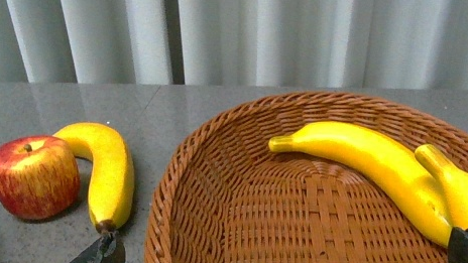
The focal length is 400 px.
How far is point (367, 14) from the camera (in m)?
0.589
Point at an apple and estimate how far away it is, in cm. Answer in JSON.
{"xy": [33, 169], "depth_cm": 32.7}
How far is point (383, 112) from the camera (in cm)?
40.2
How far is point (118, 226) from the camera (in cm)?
32.6
